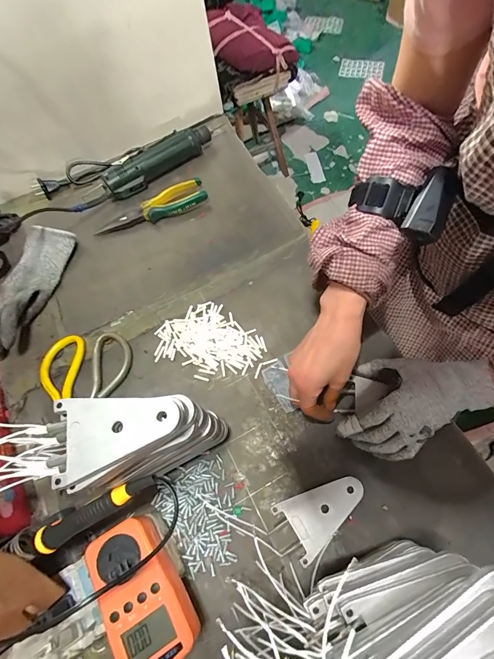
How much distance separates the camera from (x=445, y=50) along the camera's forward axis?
253 mm

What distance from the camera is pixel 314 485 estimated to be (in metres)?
0.374

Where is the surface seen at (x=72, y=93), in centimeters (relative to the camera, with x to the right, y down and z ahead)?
(-25.9, -35.5, 54.3)

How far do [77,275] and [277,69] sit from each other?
1070 mm

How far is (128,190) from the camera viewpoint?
0.603 metres

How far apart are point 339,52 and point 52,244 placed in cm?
201.3

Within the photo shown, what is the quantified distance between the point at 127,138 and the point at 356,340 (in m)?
0.576

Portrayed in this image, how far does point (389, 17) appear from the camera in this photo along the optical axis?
181.5cm

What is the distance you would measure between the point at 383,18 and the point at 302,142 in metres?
0.981

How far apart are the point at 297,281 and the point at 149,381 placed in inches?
10.06

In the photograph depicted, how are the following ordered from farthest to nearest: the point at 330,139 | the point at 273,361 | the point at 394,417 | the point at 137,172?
the point at 330,139 → the point at 137,172 → the point at 273,361 → the point at 394,417

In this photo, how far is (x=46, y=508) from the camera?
0.414 metres

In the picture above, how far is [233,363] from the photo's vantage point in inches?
17.96

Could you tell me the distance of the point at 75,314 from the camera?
1.732 ft

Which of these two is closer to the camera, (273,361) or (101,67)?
(273,361)

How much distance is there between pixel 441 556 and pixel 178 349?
1.224 ft

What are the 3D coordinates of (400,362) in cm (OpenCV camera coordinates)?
(19.2, 4.2, 38.9)

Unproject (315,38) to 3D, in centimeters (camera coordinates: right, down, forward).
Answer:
(39.2, -158.5, 184.8)

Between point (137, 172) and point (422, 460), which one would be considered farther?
point (137, 172)

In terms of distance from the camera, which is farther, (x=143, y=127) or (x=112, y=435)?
(x=143, y=127)

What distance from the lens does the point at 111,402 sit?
0.284 metres

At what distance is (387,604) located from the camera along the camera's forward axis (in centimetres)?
21.9

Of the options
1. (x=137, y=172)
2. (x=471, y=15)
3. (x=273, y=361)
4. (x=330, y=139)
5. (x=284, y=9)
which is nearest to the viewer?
(x=471, y=15)
